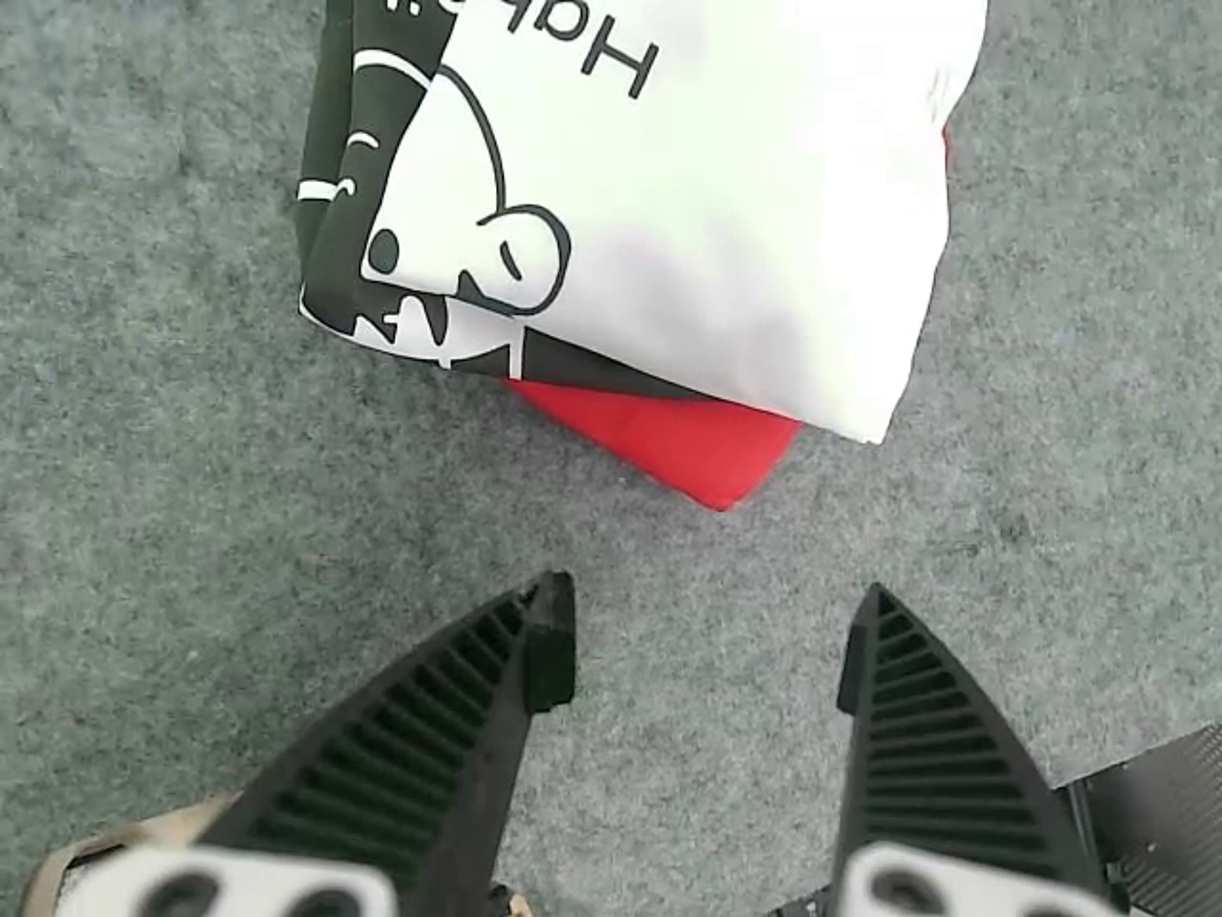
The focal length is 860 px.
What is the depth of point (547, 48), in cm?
22.3
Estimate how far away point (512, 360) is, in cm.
23.5
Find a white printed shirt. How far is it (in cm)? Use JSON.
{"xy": [743, 172], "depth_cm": 21.2}
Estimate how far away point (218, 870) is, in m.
0.072
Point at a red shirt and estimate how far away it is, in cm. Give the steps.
Pixel: (673, 442)
Endpoints: (544, 412), (772, 469)
Size in pixels = √((772 - 544)² + (469 - 412)²) = 235 px
Real size ≈ 7.1 cm
Distance from the camera = focal length × real size / size in pixels = 860 × 7.1 / 235 = 26.0 cm
